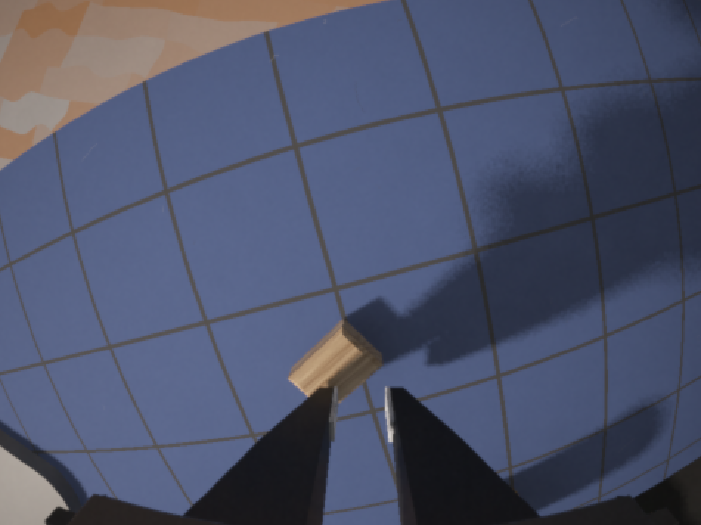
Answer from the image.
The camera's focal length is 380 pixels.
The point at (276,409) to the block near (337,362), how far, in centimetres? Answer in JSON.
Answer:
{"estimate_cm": 3.9}
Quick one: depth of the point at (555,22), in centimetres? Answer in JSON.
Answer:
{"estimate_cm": 11.5}
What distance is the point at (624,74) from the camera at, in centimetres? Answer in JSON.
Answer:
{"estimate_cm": 11.7}
